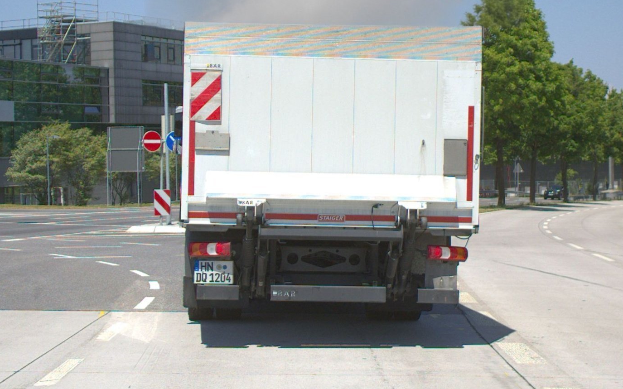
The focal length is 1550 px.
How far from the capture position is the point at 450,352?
43.6 ft

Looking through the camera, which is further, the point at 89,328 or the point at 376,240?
the point at 89,328

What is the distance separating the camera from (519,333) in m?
15.0

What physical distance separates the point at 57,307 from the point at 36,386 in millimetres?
6327

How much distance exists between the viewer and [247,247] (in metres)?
15.0

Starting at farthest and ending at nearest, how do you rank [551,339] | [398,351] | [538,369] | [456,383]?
[551,339], [398,351], [538,369], [456,383]

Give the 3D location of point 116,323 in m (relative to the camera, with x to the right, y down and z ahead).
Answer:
(-1.96, 1.28, 15.55)

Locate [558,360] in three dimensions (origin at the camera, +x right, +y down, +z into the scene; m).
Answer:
(2.05, 1.37, 12.93)

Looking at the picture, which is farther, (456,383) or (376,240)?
(376,240)

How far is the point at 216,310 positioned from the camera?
590 inches

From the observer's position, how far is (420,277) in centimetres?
1308

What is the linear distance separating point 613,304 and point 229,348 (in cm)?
710

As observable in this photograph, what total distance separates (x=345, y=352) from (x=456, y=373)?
154cm

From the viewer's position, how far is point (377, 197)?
1267 centimetres

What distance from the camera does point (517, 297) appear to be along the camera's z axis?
19529 mm

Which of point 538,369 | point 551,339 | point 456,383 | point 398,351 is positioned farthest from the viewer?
point 551,339

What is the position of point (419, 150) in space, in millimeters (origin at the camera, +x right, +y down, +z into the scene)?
(887, -358, 12749)

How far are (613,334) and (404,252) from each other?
2249 mm

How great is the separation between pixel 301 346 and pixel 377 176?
1836 mm

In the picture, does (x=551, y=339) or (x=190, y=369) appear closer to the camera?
(x=190, y=369)

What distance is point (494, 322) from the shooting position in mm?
15989

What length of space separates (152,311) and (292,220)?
4395 millimetres

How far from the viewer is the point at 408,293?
520 inches
